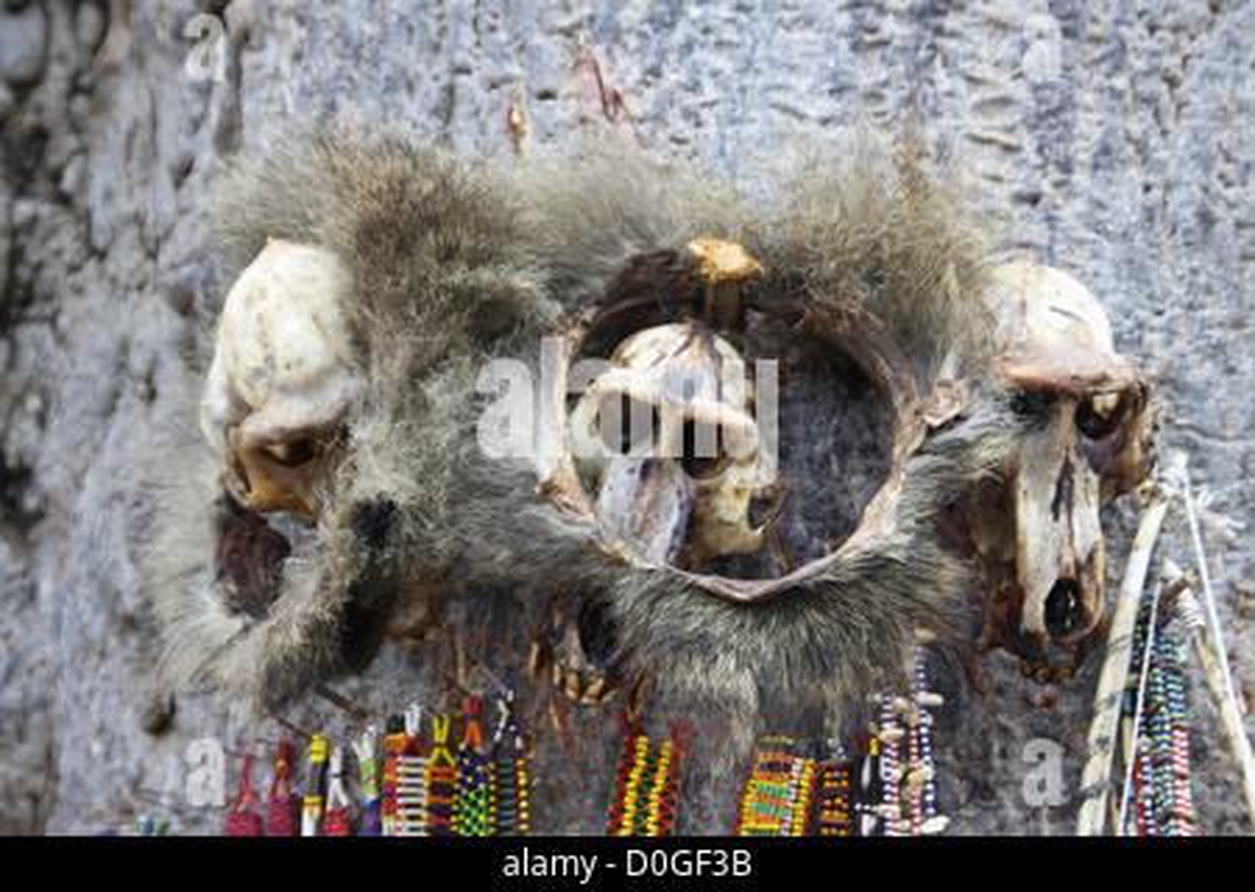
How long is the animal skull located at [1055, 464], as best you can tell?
~0.167m
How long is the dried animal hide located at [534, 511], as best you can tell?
~0.358m
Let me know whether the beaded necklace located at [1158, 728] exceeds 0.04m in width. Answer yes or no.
no
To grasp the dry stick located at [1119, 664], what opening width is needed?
~0.011m
